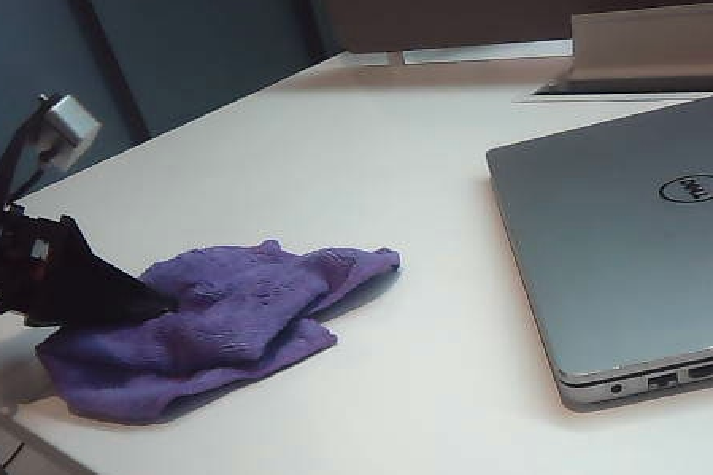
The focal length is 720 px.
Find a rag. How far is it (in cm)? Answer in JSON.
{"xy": [231, 332], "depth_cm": 41.5}
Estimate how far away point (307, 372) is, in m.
0.408
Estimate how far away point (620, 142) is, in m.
0.539
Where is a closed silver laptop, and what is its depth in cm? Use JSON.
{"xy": [705, 224], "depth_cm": 40.6}
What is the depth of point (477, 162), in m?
0.635
